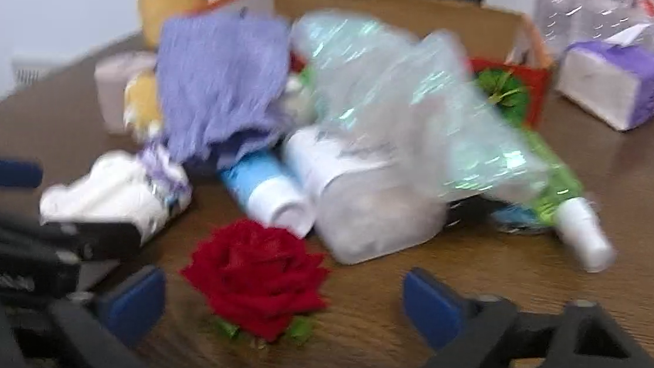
Any idea how wide the red rose @ x=255, y=275 is, in mm? Just the number. 49
The red rose @ x=255, y=275 is how far from the camera, in mm? Just the number. 164
